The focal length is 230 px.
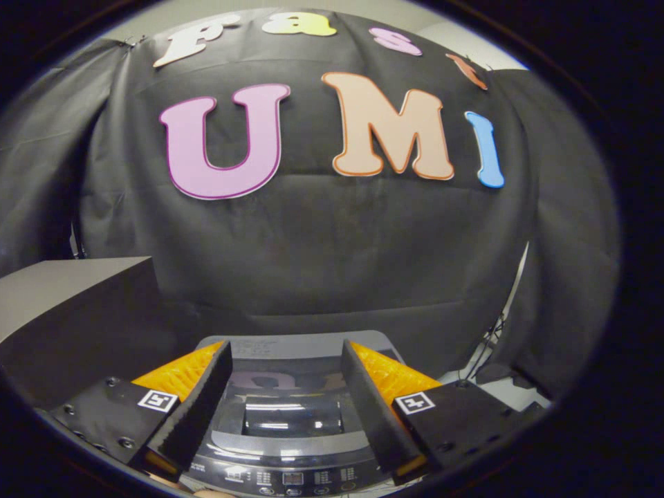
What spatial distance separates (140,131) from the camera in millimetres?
325

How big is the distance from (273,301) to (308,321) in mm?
112

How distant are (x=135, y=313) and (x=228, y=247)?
10.93 inches

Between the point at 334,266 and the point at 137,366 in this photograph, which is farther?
the point at 334,266

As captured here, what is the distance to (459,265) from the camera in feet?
2.012

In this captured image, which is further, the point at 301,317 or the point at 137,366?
the point at 301,317

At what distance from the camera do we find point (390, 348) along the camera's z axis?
374 mm

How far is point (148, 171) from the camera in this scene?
0.366 m

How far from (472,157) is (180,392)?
79.2cm

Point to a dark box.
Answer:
[75, 325]

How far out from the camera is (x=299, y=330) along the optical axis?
0.559 metres

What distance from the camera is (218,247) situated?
45.8cm

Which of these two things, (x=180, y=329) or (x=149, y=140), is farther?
(x=180, y=329)

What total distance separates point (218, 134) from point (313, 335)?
52.9 cm

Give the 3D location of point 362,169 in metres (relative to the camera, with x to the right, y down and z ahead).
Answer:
(0.071, -0.201, 0.471)

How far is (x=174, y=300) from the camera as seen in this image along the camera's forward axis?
469 mm

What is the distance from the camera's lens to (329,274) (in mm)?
529

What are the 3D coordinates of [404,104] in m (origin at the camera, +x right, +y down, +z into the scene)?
(0.206, -0.419, 0.446)

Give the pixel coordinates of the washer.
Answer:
(290, 443)
